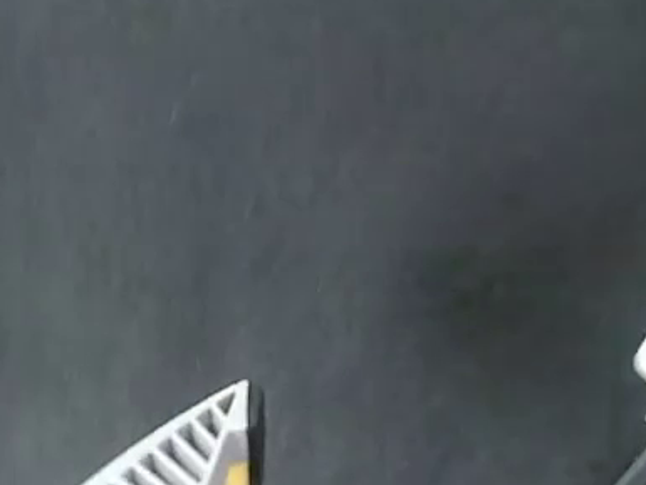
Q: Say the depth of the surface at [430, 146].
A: Looks like 181 mm.
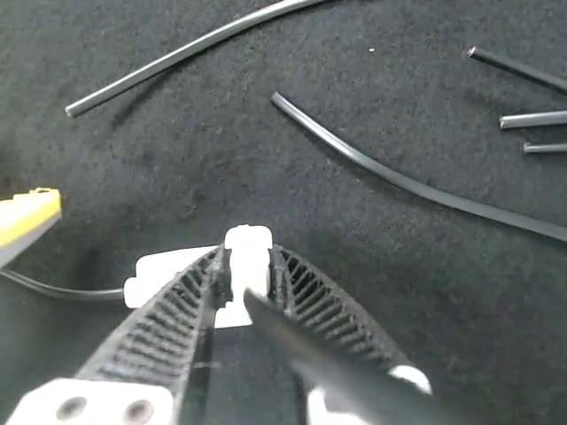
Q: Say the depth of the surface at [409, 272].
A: Looks like 154 mm.
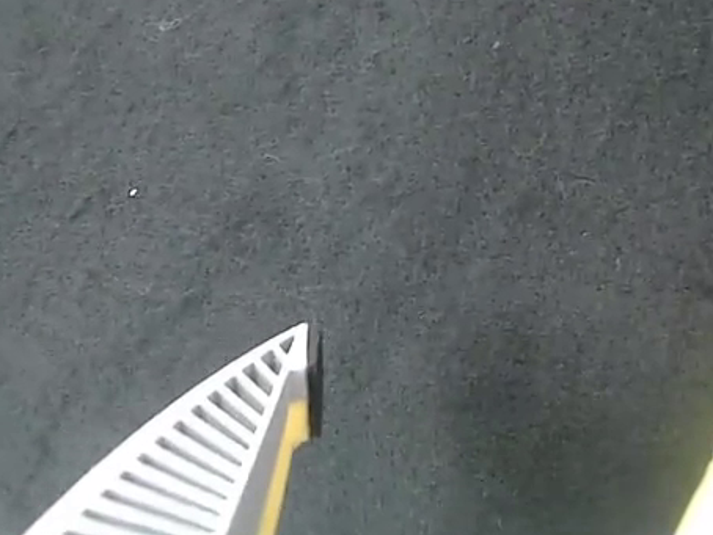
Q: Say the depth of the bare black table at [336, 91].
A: Looks like 188 mm.
